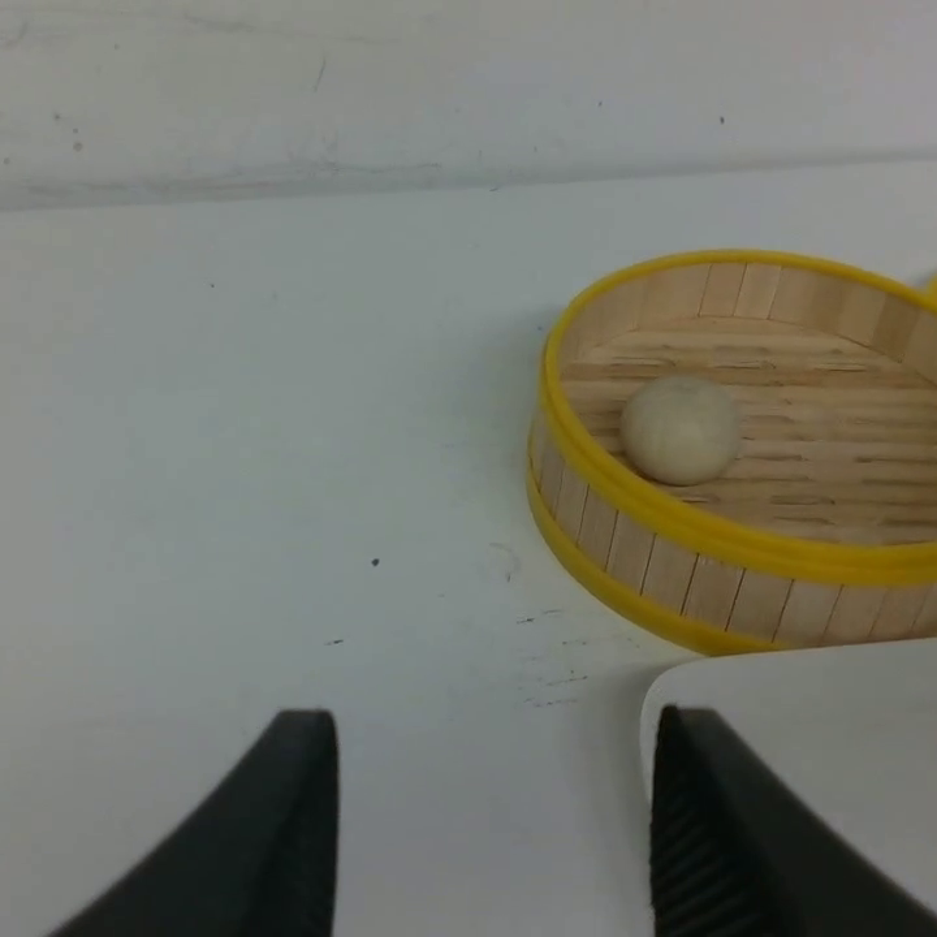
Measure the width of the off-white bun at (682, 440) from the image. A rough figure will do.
5 centimeters

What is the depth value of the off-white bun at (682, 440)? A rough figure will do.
51 centimeters

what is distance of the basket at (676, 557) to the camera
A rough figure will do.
46 centimeters

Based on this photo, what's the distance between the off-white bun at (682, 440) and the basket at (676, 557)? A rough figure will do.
6 centimeters

